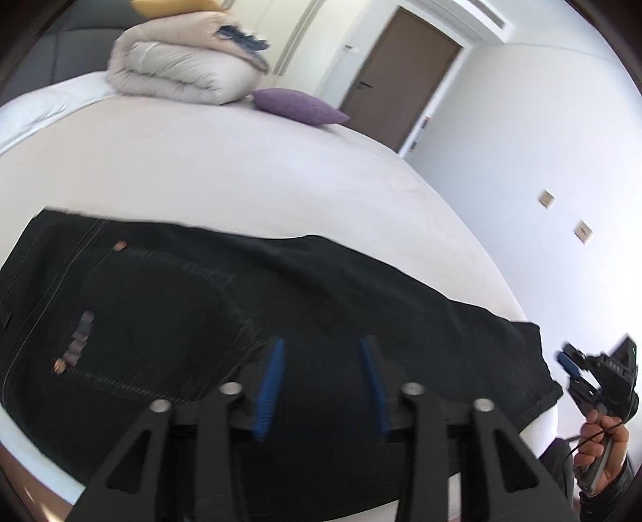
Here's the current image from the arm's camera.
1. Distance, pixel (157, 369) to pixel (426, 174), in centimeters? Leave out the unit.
259.6
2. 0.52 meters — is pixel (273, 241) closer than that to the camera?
Yes.
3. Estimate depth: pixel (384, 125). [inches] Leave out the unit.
95.8
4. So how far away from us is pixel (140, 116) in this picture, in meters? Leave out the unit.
0.410
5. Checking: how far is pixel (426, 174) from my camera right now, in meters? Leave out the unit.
2.171
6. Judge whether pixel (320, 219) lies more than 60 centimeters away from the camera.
No.
